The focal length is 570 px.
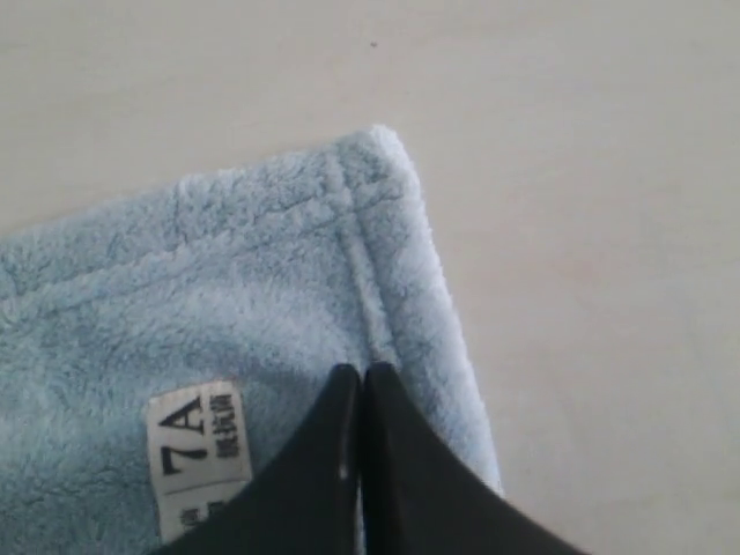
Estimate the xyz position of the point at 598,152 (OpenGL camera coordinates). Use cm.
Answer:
(6.0, 2.7, -15.0)

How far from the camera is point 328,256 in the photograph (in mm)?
138

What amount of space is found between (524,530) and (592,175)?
0.107m

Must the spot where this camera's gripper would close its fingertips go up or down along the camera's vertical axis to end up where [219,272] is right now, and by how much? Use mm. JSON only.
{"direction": "up", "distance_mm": 27}

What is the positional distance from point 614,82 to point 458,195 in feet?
0.179

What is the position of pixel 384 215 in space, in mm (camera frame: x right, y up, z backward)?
(4, 9, -139)

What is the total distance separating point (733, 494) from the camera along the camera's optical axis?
128 mm

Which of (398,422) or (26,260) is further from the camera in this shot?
(26,260)

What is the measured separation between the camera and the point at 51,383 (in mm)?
131

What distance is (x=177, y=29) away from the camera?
0.160 meters

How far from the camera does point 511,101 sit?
0.154 m

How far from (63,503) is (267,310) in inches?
2.33

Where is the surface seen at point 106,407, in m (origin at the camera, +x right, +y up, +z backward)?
(-0.058, -0.034, -0.129)

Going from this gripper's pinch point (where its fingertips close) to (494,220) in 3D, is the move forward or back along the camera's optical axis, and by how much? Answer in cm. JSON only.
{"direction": "forward", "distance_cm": 2.5}

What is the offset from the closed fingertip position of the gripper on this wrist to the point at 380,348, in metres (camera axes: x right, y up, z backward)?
(0.003, 0.010, -0.011)

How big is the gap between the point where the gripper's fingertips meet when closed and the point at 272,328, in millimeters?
29

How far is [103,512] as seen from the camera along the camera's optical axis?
0.123m

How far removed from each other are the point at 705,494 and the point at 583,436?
0.029 m

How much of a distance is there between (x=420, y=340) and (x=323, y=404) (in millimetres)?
40

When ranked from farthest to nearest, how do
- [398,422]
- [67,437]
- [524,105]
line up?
[524,105] > [67,437] > [398,422]

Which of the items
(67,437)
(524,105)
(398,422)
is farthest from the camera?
(524,105)

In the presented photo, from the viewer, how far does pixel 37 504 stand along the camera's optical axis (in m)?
0.124

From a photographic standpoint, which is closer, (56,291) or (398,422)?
(398,422)

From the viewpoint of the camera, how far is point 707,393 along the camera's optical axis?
134 millimetres

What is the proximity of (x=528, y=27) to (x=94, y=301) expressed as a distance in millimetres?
135

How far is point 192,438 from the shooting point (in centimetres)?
12.6
